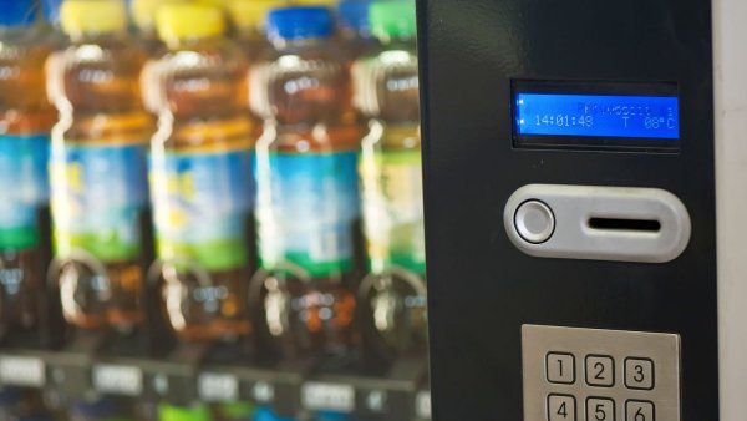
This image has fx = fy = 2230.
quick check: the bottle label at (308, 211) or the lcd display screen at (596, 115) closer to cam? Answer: The lcd display screen, it seems.
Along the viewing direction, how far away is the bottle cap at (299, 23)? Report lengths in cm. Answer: Roughly 154 centimeters.
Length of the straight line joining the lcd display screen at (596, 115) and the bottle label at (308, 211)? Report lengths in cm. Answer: About 47 centimeters, straight-line.
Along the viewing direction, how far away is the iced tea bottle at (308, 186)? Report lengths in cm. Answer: The iced tea bottle at (308, 186) sits about 154 centimeters away.
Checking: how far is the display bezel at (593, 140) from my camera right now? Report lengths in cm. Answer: 110 centimeters, roughly.
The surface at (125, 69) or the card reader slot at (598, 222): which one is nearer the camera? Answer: It's the card reader slot at (598, 222).
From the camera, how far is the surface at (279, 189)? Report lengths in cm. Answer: About 155 centimeters.
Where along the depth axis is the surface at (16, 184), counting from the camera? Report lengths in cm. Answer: 164 centimeters, roughly.
